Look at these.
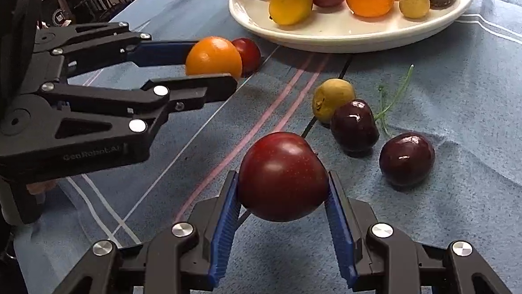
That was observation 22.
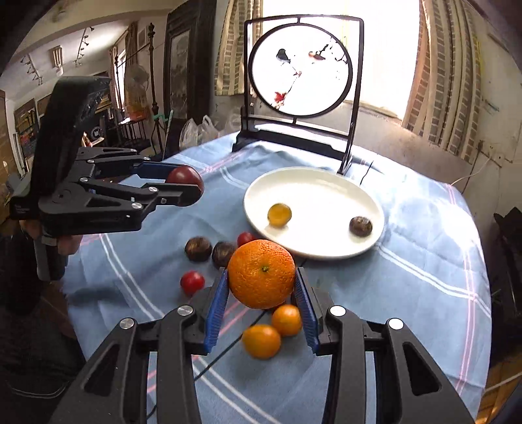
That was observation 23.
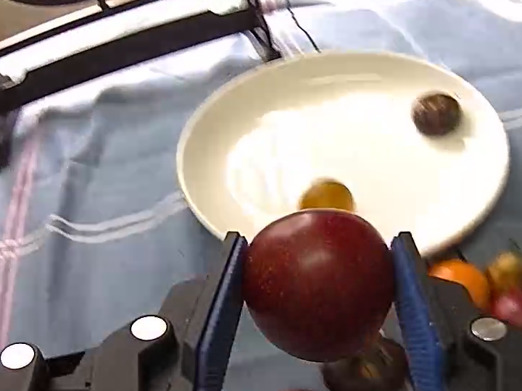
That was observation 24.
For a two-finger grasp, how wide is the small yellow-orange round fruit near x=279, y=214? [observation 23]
The small yellow-orange round fruit near x=279, y=214: about 3.6 cm.
